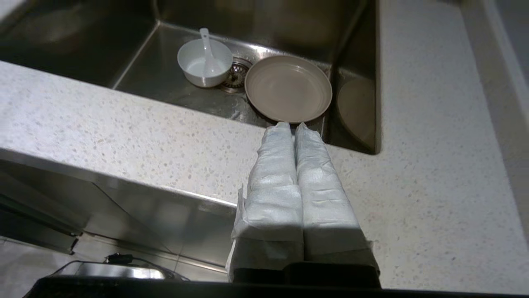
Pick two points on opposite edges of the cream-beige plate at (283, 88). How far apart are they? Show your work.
True span ~ 19.8 cm
Edges: (245, 83), (332, 95)
Apparent span = sqrt((332 - 245)**2 + (95 - 83)**2) = 88 px
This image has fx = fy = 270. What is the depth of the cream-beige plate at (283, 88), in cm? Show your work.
Distance from the camera = focal length * true span / apparent span = 270 * 19.8 / 88 = 60.8 cm
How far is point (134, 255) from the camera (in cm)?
96.7
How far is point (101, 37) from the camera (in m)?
0.515
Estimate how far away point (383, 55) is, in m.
0.404
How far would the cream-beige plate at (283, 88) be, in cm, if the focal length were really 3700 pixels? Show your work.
Distance from the camera = focal length * true span / apparent span = 3700 * 19.8 / 88 = 832.5 cm
